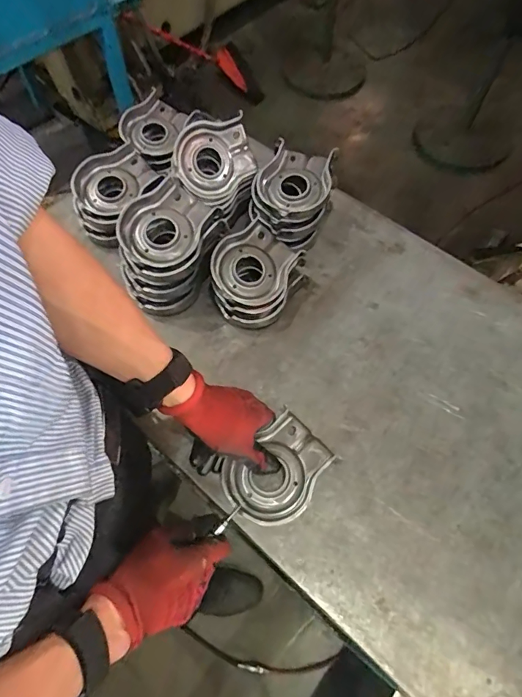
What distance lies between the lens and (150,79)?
1.910 m

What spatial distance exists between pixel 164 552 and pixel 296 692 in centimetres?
86.0

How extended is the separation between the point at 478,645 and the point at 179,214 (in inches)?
23.12

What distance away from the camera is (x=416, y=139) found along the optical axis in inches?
81.78

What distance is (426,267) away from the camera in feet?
2.048

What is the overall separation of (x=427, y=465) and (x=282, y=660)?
0.824 meters

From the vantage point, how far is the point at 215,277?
0.545 metres

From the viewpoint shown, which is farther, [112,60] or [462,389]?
[112,60]

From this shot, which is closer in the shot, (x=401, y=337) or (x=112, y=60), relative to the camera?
(x=401, y=337)

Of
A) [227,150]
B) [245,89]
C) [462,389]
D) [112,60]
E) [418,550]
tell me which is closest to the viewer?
[418,550]

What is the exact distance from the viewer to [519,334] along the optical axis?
1.912 feet

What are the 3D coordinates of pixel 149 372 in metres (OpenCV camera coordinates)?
(-0.096, 0.021, 0.355)

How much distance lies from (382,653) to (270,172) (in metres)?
0.633

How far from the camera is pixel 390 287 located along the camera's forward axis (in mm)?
612

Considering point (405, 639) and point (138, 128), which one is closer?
point (405, 639)

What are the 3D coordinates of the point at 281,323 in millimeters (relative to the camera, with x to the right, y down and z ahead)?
(30, -35, 579)

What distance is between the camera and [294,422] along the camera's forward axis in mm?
505

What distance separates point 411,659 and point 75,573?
1.088ft

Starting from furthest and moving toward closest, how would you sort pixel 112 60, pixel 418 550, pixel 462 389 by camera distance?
pixel 112 60 → pixel 462 389 → pixel 418 550

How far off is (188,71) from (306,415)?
2119mm

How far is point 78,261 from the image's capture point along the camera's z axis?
303mm

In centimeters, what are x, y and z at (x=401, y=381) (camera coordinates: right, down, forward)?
(18.6, 4.4, 54.1)

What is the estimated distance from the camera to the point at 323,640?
1.026 m
